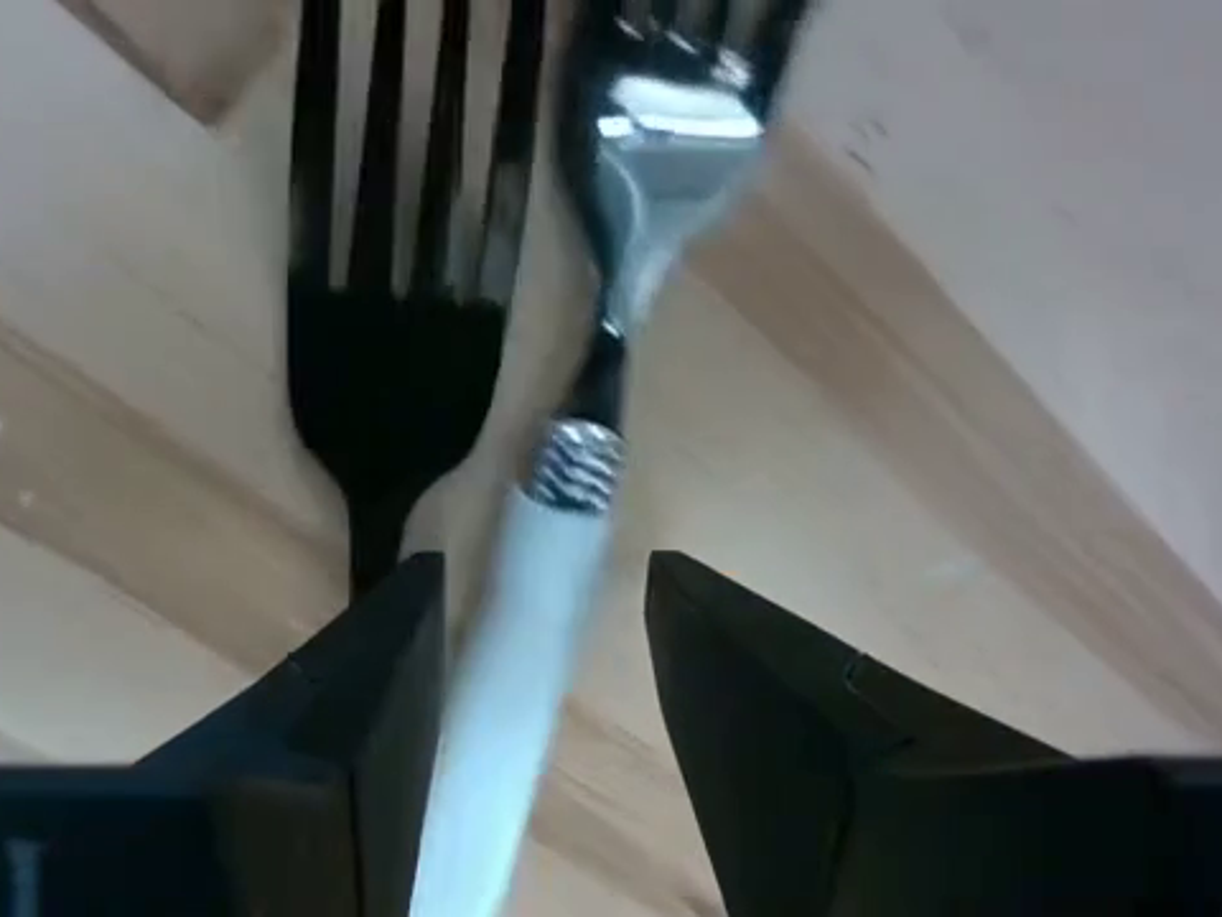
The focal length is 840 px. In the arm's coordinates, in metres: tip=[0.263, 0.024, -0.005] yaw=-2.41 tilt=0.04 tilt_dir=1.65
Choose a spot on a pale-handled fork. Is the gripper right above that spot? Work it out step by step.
Pale-handled fork: at (543, 587)
Going straight down, the gripper lands at: (569, 594)
Offset right in the image ≈ -0.004 m
Offset up in the image ≈ 0.002 m
Image right, in the arm's axes = (cos(yaw), sin(yaw)) = (cos(-2.41), sin(-2.41)) = (-0.744, -0.668)
Image up, in the arm's axes = (-sin(yaw), cos(yaw)) = (0.668, -0.744)
Move = offset right * image right + offset up * image up = -0.004 * (-0.744, -0.668) + 0.002 * (0.668, -0.744) = (0.004, 0.001) m
Target = tip + move = (0.263, 0.024) + (0.004, 0.001) = (0.267, 0.025) m
Distance to move = sqrt(0.004^2 + 0.001^2) = 0.004 m
Lined up (within 0.02 m)? 0.004 < 0.02, so yes
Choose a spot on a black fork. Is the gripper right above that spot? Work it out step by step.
Black fork: at (390, 383)
Going straight down, the gripper lands at: (569, 594)
Offset right in the image ≈ -0.023 m
Offset up in the image ≈ 0.029 m
Image right, in the arm's axes = (cos(yaw), sin(yaw)) = (cos(-2.41), sin(-2.41)) = (-0.744, -0.668)
Image up, in the arm's axes = (-sin(yaw), cos(yaw)) = (0.668, -0.744)
Move = offset right * image right + offset up * image up = -0.023 * (-0.744, -0.668) + 0.029 * (0.668, -0.744) = (0.036, -0.006) m
Target = tip + move = (0.263, 0.024) + (0.036, -0.006) = (0.299, 0.018) m
Distance to move = sqrt(0.036^2 + (-0.006)^2) = 0.036 m
Lined up (within 0.02 m)? 0.036 >= 0.02, so no
